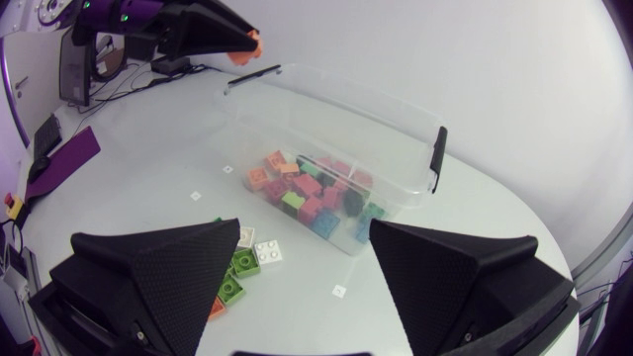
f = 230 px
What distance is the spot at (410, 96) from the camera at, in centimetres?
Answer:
approximately 52.0 cm
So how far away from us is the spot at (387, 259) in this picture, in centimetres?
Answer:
approximately 8.5 cm
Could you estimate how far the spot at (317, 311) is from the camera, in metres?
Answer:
approximately 0.244 m
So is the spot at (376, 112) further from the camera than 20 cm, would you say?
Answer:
yes
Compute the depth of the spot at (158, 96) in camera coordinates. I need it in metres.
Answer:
approximately 0.652 m
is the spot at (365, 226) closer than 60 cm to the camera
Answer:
yes
